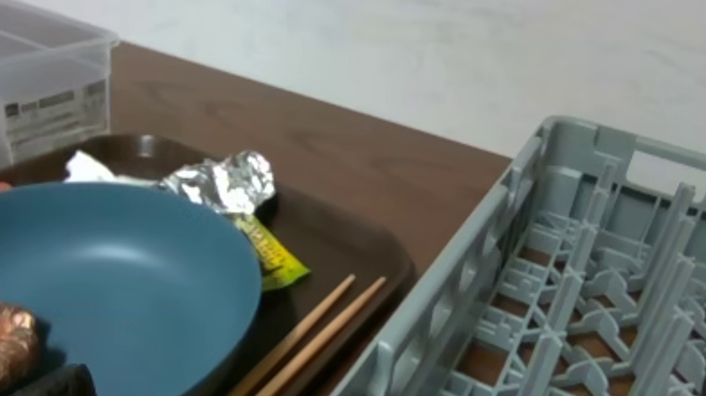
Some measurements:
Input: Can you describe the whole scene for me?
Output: A dark tray on a brown wood-look table holds a blue dish, a pair of chopsticks, crumpled silver foil and a yellow-green wrapper. A grey rack with upright dividers stands to the right, and part of a clear container is visible at the upper left. Behind the table is a pale surface.
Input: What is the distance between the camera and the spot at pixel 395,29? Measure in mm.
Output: 626
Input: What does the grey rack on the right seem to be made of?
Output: It seems to be made of moulded plastic.
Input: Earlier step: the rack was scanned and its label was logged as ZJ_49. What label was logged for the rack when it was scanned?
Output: The rack's label was logged as ZJ_49.
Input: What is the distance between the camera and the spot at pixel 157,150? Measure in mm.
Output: 522
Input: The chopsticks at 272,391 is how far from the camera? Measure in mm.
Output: 307
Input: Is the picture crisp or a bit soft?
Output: The picture is a bit soft and slightly blurry.
